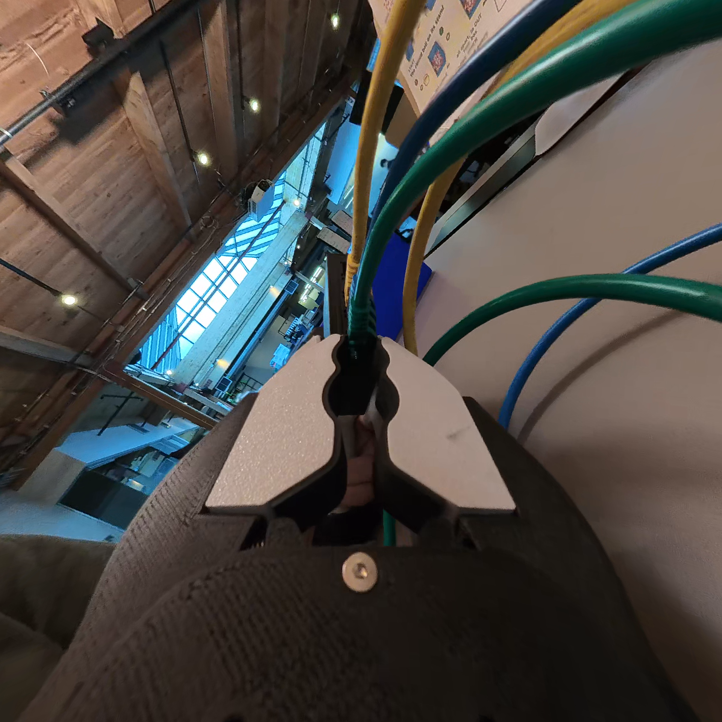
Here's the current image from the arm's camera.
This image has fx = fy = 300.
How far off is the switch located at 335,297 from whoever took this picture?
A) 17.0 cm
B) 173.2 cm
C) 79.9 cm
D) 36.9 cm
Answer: A)
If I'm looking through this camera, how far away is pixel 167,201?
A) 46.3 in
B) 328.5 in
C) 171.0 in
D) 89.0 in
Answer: C)
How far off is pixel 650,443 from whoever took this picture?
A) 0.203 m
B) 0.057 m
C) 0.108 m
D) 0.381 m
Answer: C)
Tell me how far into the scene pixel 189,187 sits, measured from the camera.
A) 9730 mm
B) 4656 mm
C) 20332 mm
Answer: B)
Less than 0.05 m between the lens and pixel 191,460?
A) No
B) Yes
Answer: A)
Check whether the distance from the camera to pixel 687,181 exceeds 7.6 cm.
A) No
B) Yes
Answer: B)
